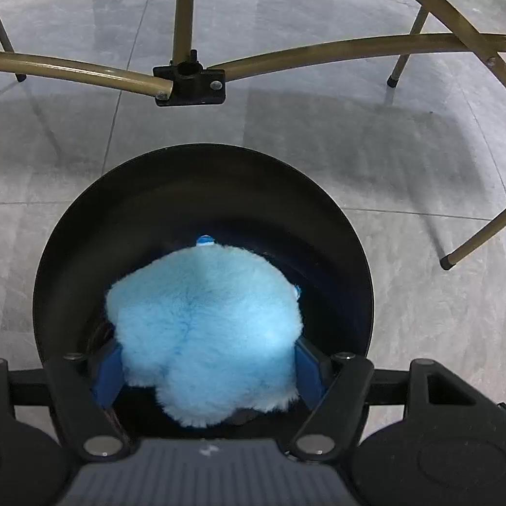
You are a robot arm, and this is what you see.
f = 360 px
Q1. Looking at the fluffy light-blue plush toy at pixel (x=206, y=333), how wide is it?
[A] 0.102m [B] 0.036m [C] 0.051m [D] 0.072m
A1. D

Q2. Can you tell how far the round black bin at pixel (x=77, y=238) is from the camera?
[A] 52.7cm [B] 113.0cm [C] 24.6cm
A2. C

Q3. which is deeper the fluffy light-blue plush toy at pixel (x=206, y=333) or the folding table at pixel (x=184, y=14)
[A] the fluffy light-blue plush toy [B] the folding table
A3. B

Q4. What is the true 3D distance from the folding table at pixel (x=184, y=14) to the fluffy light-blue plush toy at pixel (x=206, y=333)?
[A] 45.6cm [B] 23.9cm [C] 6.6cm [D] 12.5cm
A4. B

